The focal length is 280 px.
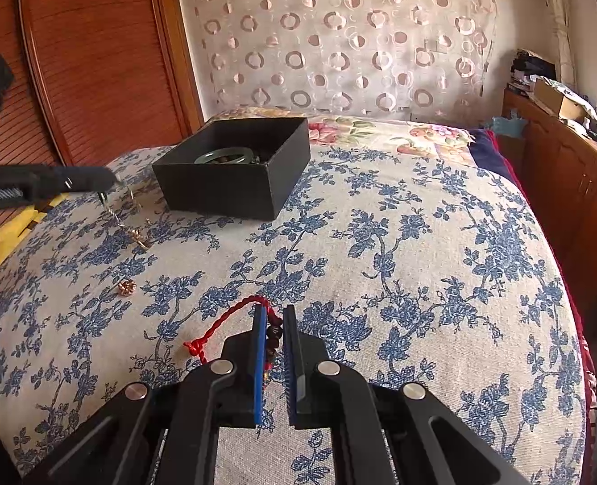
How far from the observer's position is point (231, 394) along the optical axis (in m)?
0.070

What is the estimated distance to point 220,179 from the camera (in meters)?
0.228

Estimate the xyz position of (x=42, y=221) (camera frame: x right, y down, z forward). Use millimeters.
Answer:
(-424, -38, 308)

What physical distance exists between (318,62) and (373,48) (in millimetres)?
428

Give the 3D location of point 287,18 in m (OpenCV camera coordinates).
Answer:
(-0.035, -1.637, 1.514)

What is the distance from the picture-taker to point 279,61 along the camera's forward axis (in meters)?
1.770

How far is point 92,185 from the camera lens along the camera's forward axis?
15.2 centimetres

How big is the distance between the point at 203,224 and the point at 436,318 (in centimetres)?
21.7

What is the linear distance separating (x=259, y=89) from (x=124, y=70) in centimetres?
131.9

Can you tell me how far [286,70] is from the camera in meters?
1.814

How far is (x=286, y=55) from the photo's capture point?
173.0 centimetres

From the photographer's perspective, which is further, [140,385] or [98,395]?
[98,395]

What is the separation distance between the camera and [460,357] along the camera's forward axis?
5.41 inches

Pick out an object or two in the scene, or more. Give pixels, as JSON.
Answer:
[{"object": "red cord bracelet", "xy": [227, 320]}]

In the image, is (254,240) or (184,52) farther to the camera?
(184,52)

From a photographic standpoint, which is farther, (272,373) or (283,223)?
(283,223)

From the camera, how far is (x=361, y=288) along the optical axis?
185 millimetres

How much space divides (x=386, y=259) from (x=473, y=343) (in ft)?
0.302
